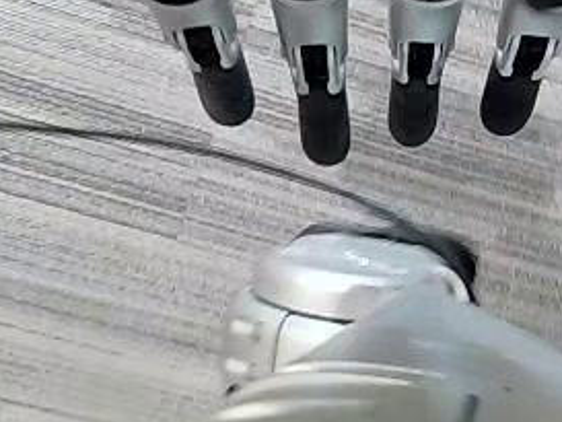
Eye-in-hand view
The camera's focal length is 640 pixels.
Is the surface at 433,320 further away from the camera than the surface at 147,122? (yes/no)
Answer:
no
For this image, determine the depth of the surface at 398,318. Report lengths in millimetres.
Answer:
277
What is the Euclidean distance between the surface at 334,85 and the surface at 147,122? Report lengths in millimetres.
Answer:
456
